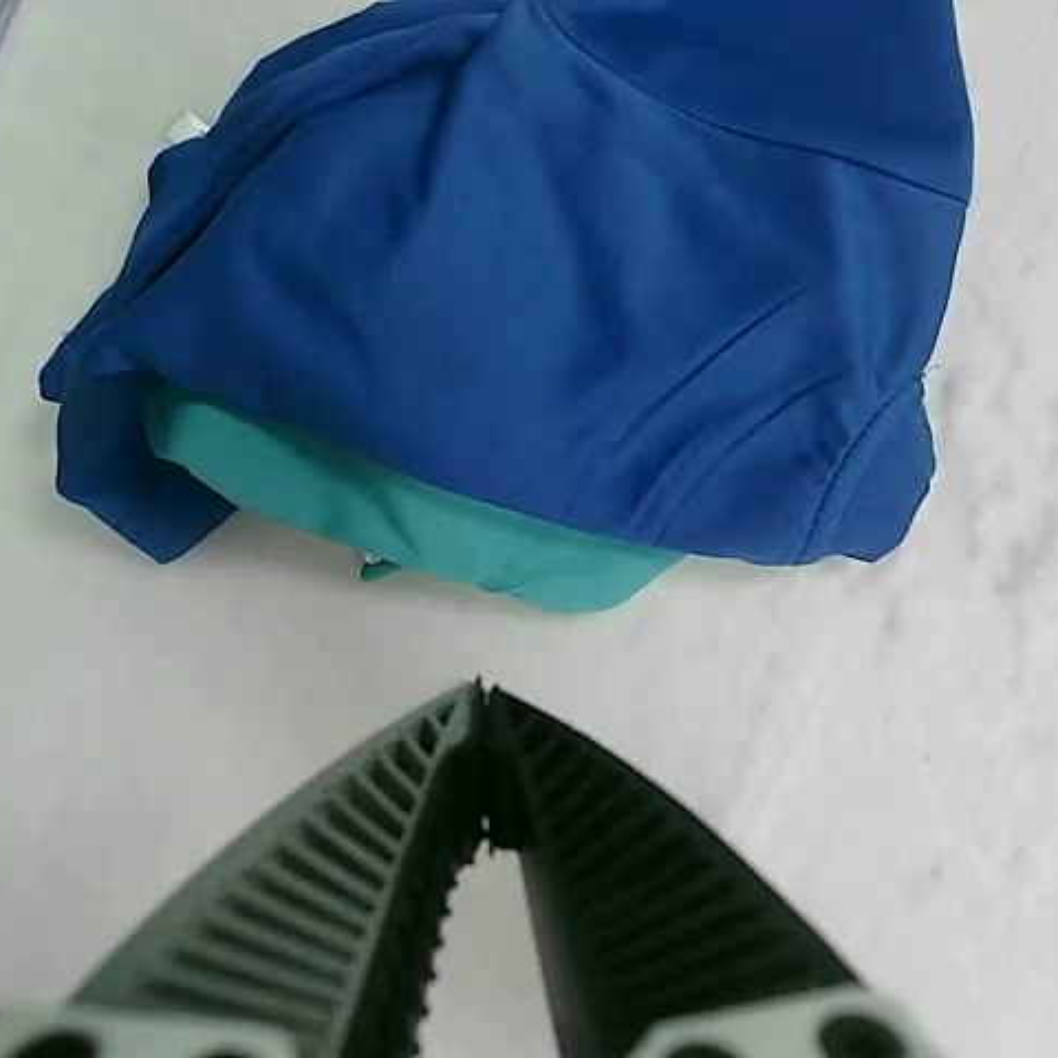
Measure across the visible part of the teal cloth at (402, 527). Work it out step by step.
True size ≈ 13.6 cm
Edges: (151, 445), (625, 600)
Size in the image = √((625 - 151)² + (600 - 445)²) = 499 px
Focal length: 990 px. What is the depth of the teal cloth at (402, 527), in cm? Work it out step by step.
Distance = focal length · true size / size in the image = 990 · 13.6 / 499 = 27.0 cm
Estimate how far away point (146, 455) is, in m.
0.292
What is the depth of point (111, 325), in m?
0.253
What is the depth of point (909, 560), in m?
0.279
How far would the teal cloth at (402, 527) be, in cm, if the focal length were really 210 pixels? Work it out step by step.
Distance = focal length · true size / size in the image = 210 · 13.6 / 499 = 5.7 cm
